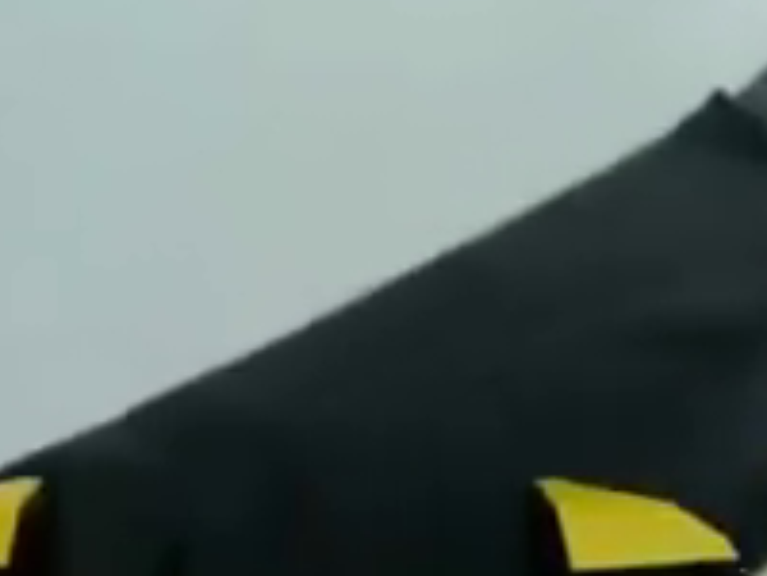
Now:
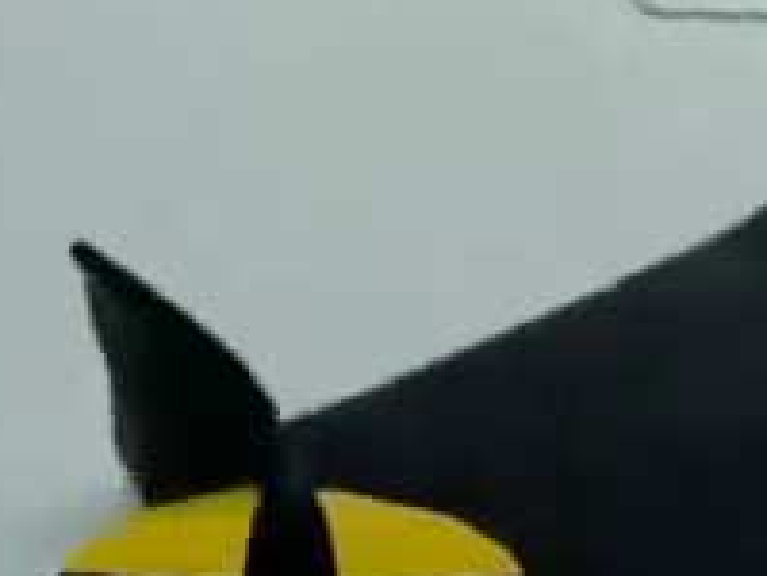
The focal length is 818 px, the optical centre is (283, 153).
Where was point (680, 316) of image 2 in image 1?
[617, 232]
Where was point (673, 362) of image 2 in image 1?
[615, 280]
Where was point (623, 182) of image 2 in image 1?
[539, 110]
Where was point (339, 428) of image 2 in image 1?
[245, 398]
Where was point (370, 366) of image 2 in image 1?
[276, 331]
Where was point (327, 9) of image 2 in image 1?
out of view
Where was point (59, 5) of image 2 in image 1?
out of view
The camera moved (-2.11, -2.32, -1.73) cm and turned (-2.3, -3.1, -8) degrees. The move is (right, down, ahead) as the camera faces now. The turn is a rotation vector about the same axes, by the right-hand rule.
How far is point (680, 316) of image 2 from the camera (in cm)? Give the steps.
Same point in image 1: (617, 232)
Lens distortion: too large to triangulate
Estimated depth: about 22.9 cm
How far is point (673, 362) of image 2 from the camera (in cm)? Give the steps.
Same point in image 1: (615, 280)
Lens distortion: too large to triangulate
Estimated depth: about 21.5 cm
